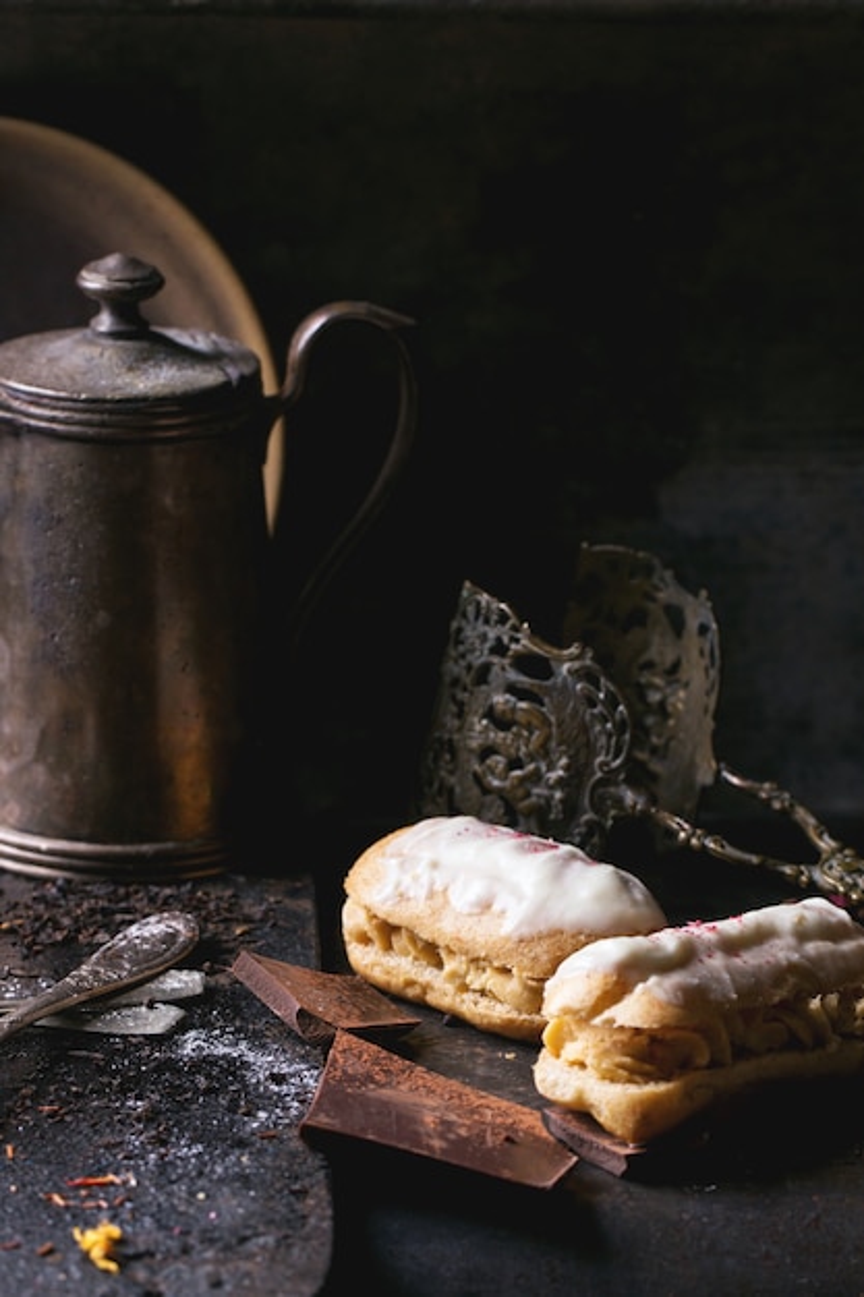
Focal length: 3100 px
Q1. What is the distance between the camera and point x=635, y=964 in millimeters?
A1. About 869 mm from the camera.

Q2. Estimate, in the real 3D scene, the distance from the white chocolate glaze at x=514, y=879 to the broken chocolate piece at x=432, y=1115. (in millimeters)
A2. I'd say 93 mm.

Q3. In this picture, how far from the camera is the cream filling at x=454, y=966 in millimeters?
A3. 928 mm, roughly.

